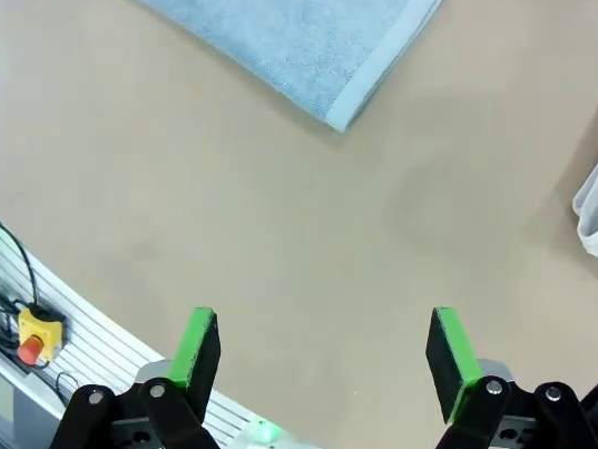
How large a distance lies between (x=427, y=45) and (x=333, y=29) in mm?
82

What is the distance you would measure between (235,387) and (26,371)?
1.886ft

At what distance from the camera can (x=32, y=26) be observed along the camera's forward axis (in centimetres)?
34.5

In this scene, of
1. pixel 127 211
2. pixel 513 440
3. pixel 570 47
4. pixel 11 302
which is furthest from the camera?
pixel 11 302

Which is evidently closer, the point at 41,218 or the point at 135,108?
the point at 135,108

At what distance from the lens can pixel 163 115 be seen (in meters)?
0.359

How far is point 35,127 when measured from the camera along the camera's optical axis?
38.1 cm

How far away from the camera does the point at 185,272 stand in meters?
0.406

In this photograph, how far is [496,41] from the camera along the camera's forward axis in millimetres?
301

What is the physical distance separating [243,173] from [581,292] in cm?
37.8

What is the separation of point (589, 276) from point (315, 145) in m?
0.324

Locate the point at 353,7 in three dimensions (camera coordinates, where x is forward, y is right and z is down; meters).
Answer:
(0.309, 0.046, -0.186)

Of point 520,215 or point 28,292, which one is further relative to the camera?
point 28,292

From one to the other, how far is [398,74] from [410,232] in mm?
144

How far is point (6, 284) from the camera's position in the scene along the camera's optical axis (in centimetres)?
63.5

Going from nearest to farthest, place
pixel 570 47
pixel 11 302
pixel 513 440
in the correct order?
pixel 513 440 → pixel 570 47 → pixel 11 302

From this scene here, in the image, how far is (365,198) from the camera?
1.179 feet

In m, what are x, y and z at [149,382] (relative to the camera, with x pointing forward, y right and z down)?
(0.099, -0.041, 0.043)

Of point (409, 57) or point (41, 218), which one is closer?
point (409, 57)

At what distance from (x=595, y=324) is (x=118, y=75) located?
23.00 inches

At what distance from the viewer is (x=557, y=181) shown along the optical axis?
32.9cm

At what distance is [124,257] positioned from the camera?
1.351 feet

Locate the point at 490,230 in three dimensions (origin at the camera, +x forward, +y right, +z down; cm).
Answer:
(35.2, 18.1, 0.6)
